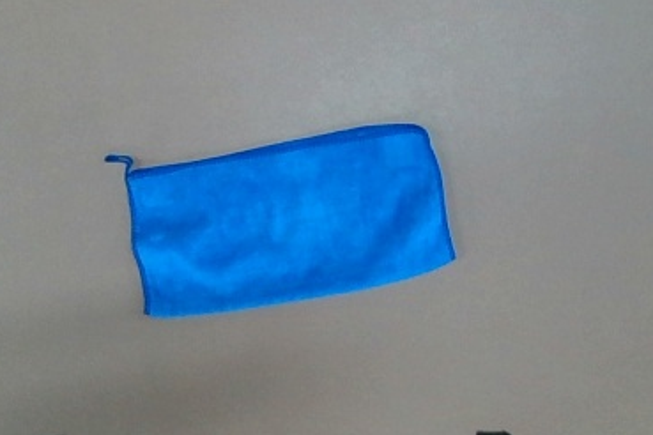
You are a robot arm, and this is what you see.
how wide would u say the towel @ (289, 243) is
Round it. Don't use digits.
Fifteen centimetres

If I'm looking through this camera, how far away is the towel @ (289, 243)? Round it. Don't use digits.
Sixty-five centimetres

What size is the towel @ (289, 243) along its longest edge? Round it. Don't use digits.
Thirty centimetres

